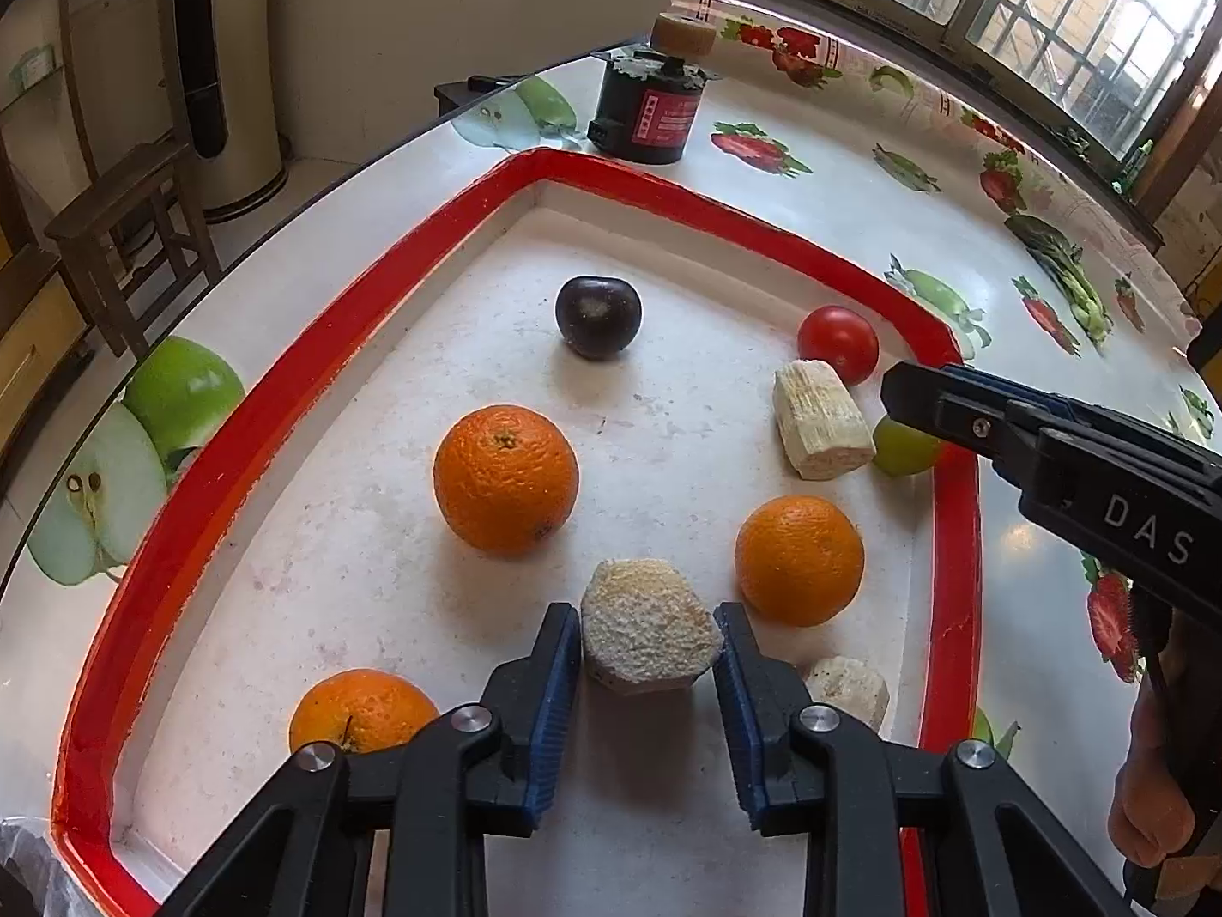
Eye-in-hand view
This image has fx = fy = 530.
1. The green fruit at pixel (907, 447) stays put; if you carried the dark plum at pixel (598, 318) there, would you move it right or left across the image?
right
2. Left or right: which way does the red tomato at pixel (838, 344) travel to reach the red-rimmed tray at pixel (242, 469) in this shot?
left
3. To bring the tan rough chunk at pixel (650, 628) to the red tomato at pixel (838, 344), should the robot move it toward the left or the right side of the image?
right
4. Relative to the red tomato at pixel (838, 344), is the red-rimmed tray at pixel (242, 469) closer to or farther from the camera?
closer
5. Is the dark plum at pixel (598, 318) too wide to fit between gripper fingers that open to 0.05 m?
no
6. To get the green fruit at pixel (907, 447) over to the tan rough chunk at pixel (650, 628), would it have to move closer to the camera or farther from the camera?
closer
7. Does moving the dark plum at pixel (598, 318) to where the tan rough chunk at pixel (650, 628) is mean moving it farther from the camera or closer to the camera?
closer
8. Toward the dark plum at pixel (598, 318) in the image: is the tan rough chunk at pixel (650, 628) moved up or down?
up
